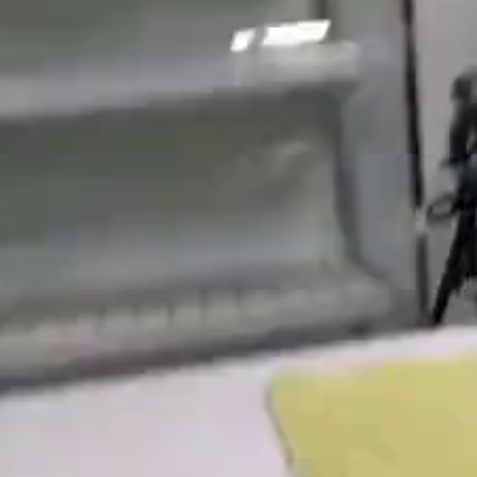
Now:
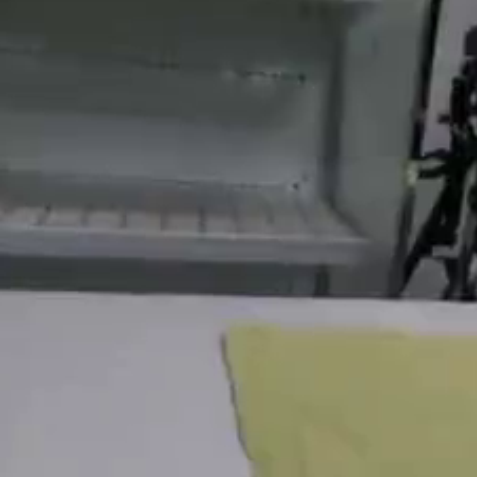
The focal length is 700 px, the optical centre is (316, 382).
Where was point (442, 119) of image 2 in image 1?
[444, 164]
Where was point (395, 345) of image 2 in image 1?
[421, 373]
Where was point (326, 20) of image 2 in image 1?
[322, 105]
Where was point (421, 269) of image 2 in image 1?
[451, 303]
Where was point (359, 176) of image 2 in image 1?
[376, 231]
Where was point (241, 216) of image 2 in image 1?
[275, 289]
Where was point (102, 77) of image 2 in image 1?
[132, 191]
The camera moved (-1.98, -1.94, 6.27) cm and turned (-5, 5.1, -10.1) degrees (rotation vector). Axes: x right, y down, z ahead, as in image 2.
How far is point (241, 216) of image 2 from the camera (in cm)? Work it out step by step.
Same point in image 1: (275, 289)
Lens distortion: small
Without the rotation = (275, 289) rotated by (5, -5.1, 10.1) degrees = (234, 214)
Disparity in x = 234 - 241 = -7 px, too small to triangulate
Depth ≈ 114.1 cm
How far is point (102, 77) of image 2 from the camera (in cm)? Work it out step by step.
Same point in image 1: (132, 191)
Lens distortion: small
Without the rotation = (132, 191) rotated by (5, -5.1, 10.1) degrees = (102, 81)
Disparity in y = 81 - 77 = 4 px, too small to triangulate
Depth ≈ 121.8 cm
